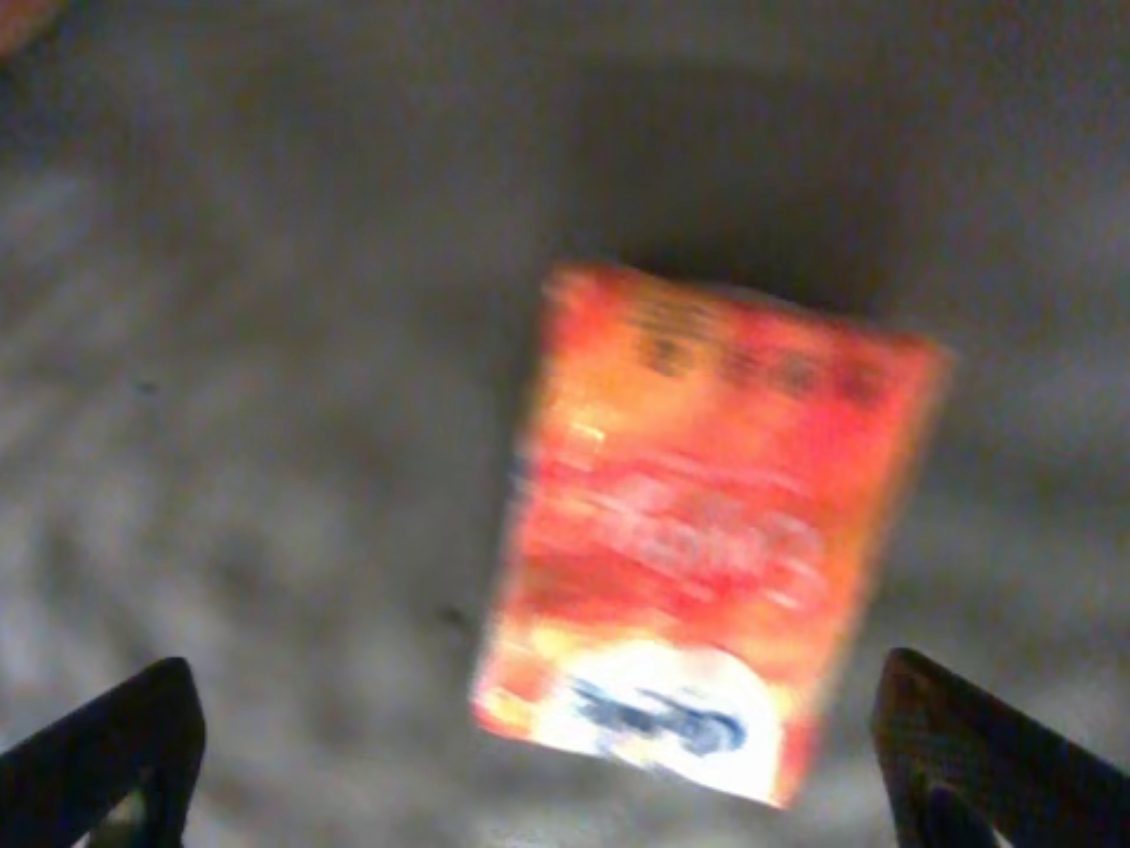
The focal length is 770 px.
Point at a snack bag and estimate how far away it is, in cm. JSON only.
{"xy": [721, 436], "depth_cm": 10.2}
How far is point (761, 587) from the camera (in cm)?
10.5
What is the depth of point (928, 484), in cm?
12.9
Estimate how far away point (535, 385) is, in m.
0.135
